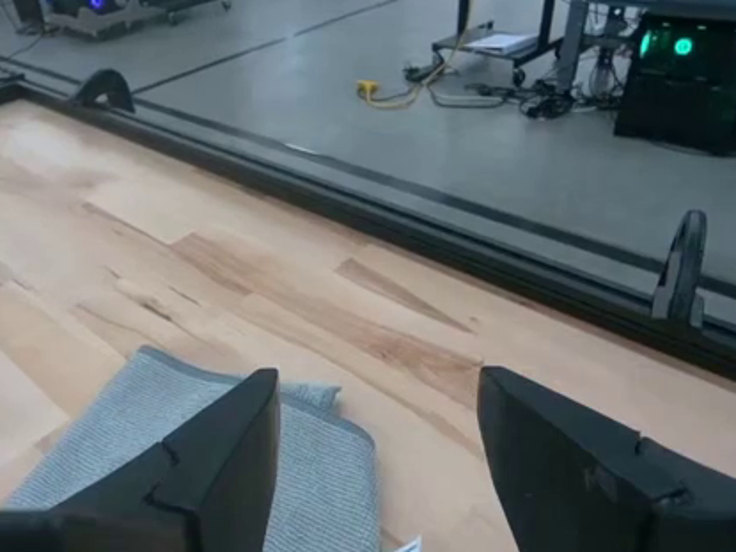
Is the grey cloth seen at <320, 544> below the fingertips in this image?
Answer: yes
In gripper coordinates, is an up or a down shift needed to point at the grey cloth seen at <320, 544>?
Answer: down
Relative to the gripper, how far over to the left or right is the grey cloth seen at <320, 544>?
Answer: left 0.5 in
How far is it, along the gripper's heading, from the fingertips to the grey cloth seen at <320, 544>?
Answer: 3.1 in
